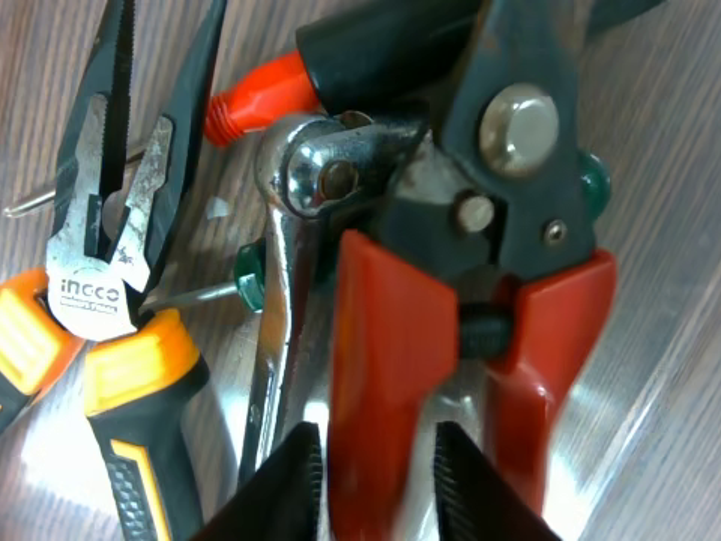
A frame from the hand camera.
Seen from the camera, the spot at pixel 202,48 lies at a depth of 8.4 cm.
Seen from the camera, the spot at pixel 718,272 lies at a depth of 10.7 cm.
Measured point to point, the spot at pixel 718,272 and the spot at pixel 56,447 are 16.6 cm apart.
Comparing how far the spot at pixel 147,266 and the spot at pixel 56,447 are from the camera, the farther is the spot at pixel 56,447.
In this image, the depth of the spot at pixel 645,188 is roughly 10.4 cm.
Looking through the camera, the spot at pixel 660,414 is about 11.6 cm away.
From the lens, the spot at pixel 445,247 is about 8.0 cm away.
